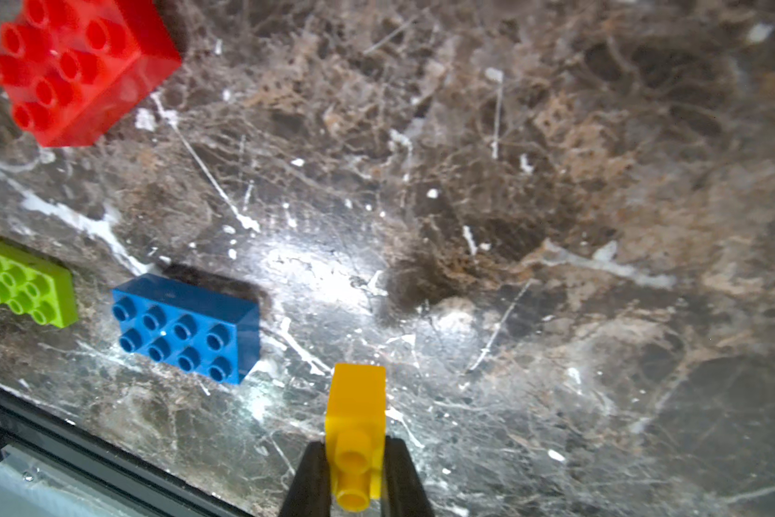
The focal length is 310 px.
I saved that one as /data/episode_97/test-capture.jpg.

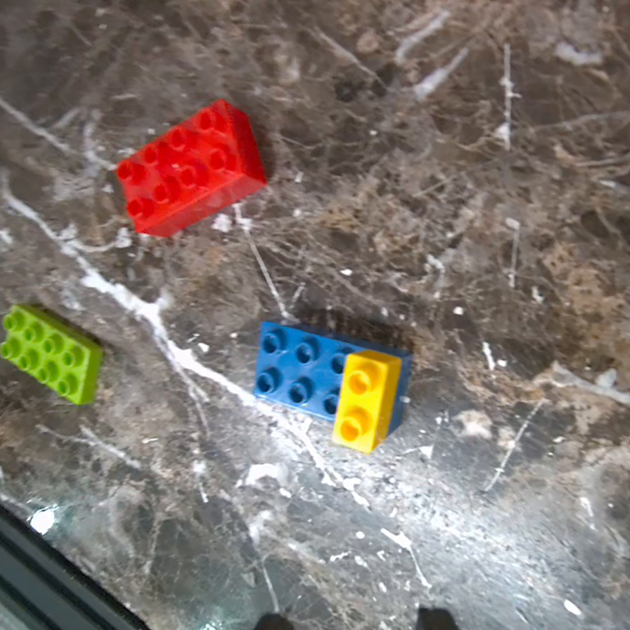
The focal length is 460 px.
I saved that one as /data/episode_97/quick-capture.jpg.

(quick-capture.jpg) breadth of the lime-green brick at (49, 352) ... 3.5cm
